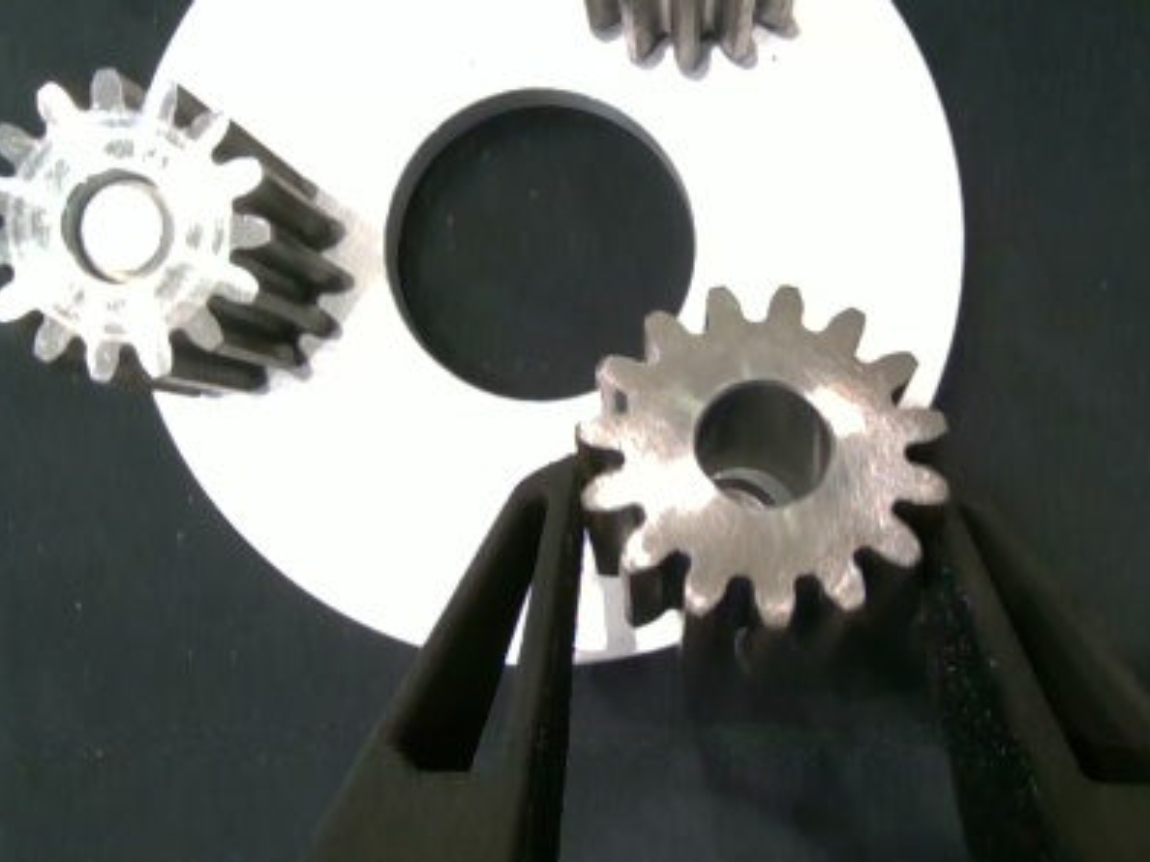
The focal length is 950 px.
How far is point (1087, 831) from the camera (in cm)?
7.3
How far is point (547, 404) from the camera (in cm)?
15.6
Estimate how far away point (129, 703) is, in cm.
16.3
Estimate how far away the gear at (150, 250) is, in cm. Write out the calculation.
Actual size ≈ 4.0 cm
Edges: (65, 362), (242, 132)
Apparent size = √((242 - 65)² + (362 - 132)²) = 290 px
Distance = focal length × actual size / apparent size = 950 × 4.0 / 290 = 13.1 cm
